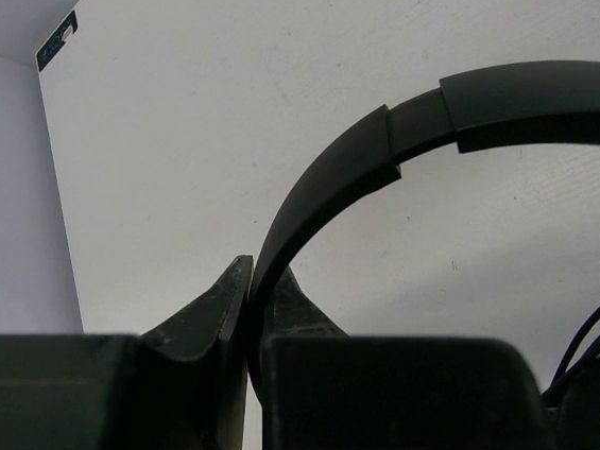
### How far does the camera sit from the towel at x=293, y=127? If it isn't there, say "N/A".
N/A

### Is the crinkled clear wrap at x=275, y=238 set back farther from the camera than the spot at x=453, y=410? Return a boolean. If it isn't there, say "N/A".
N/A

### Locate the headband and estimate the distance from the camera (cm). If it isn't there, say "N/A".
x=348, y=161, 9 cm

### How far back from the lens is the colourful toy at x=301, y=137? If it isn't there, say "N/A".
N/A

